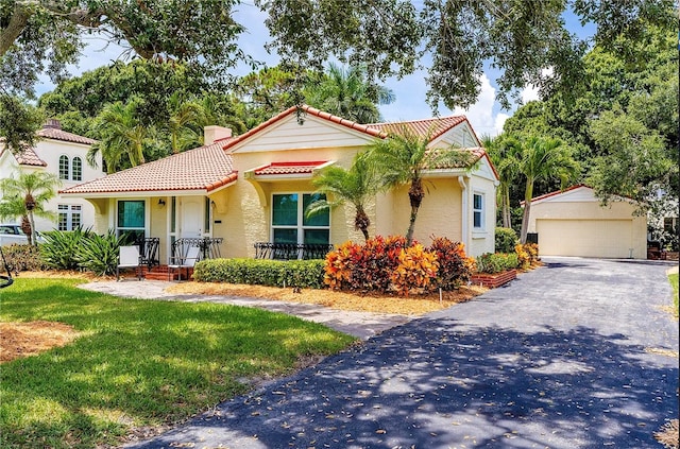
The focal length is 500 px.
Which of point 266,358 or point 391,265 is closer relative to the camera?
point 266,358

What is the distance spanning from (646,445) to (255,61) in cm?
774

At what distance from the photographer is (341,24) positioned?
29.6 feet

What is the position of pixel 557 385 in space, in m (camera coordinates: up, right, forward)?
(-1.89, 2.54, 5.83)

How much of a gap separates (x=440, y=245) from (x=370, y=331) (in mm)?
4939

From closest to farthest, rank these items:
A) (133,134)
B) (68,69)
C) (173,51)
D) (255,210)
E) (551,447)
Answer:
(551,447), (173,51), (68,69), (255,210), (133,134)

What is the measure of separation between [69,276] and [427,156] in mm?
12152

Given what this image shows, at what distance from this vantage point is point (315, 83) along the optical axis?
33.2 feet

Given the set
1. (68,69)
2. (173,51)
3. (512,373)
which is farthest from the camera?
(68,69)

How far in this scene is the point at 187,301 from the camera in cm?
1158

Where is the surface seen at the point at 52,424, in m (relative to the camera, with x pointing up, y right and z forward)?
(-1.81, -2.60, 4.51)

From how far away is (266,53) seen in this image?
378 inches

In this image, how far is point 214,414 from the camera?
503cm

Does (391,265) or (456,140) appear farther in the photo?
(456,140)

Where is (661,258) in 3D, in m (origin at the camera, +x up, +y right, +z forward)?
(-1.71, 16.18, 25.14)

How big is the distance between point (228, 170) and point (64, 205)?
56.1 feet

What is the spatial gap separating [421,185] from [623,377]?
7.78 m

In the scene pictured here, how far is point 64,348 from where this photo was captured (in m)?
6.94

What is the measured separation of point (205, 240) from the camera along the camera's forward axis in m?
16.5

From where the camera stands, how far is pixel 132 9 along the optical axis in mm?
7152

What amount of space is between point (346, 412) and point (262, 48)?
7255 millimetres

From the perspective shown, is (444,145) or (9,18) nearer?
(9,18)

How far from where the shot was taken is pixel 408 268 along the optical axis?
12094 mm
